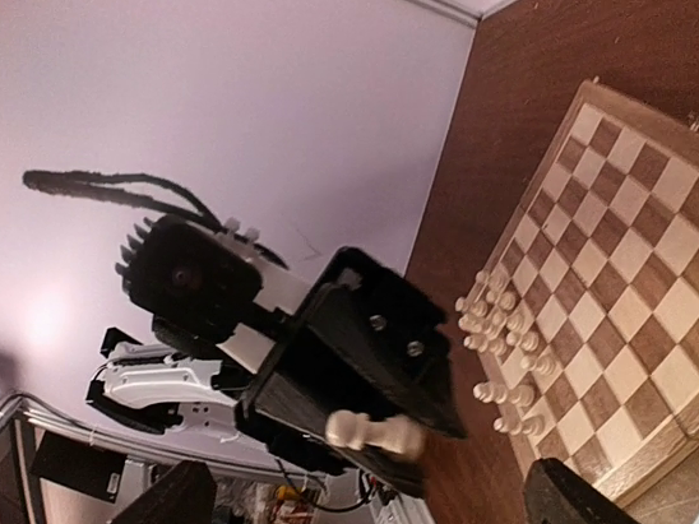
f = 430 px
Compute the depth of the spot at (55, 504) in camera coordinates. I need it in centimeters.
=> 367.5 cm
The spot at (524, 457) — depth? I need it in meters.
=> 0.315 m
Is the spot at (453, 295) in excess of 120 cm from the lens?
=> no
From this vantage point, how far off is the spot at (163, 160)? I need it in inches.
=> 27.2 in
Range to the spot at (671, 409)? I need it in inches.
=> 7.8 in
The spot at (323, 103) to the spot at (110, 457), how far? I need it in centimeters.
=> 94.1 cm
